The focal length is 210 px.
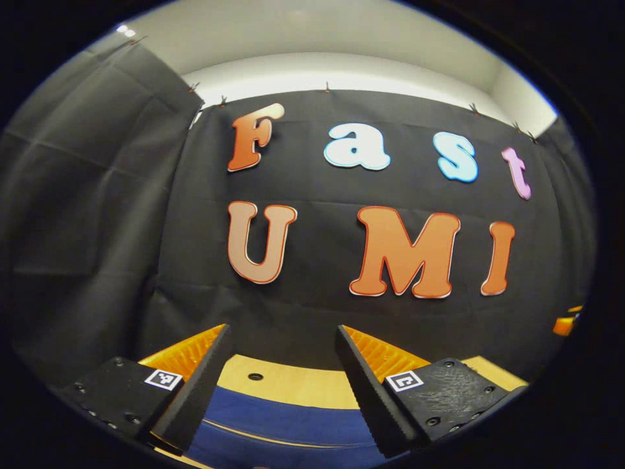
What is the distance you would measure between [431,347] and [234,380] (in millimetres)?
821

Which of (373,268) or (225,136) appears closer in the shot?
(373,268)

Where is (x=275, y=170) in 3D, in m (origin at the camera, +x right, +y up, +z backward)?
(-0.153, 0.312, -0.839)

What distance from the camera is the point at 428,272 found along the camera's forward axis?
2.214 ft

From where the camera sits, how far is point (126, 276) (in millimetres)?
644

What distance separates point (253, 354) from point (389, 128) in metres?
1.280

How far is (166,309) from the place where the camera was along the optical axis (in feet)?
2.433

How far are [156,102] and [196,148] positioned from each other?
472 mm

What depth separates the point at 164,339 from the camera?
67.6 cm

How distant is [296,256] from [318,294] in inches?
7.26

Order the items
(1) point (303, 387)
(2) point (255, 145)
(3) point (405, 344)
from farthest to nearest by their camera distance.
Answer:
1. (2) point (255, 145)
2. (3) point (405, 344)
3. (1) point (303, 387)

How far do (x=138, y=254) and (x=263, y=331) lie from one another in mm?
718

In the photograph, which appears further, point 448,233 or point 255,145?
point 255,145

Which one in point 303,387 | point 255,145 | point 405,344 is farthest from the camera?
point 255,145

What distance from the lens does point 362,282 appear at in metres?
0.728

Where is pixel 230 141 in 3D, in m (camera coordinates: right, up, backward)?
(-0.412, 0.561, -0.935)

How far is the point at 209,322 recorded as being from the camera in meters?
0.792

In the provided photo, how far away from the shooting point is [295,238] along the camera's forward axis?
78.7 centimetres

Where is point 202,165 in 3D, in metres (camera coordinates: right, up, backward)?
(-0.563, 0.416, -0.923)

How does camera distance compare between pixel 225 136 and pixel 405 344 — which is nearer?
pixel 405 344

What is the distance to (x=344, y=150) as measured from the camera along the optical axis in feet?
2.557

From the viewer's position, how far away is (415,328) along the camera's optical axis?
69.5 cm

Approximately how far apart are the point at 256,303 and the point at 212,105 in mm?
1381
